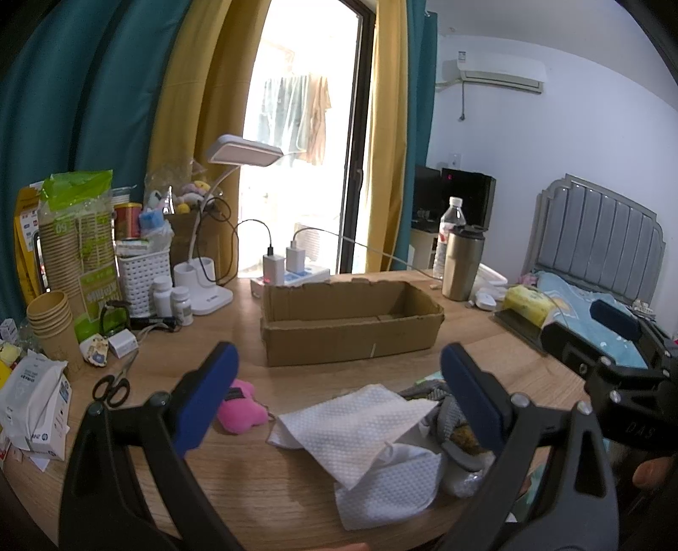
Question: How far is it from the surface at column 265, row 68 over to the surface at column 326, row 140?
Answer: Roughly 30.5 in

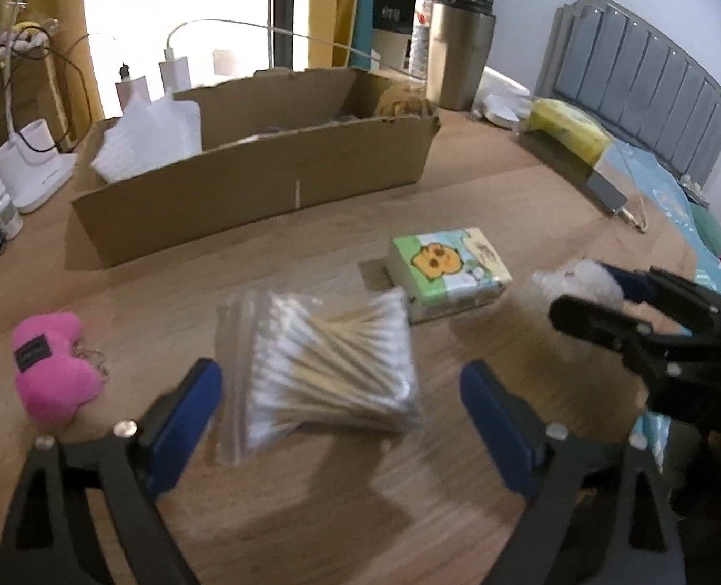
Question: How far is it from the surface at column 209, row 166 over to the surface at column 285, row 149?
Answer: Roughly 1.8 in

